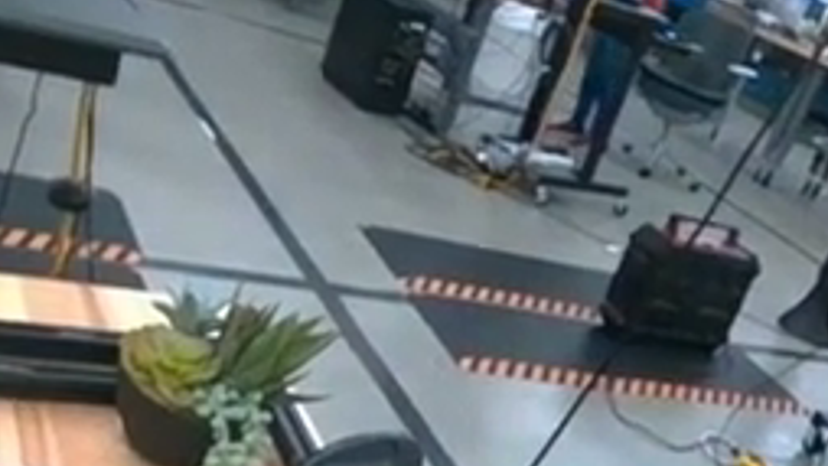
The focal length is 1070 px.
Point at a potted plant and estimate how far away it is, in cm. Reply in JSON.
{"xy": [207, 366], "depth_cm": 69.7}
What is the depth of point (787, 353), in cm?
427.2
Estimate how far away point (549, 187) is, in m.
5.155
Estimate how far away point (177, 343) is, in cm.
70.6
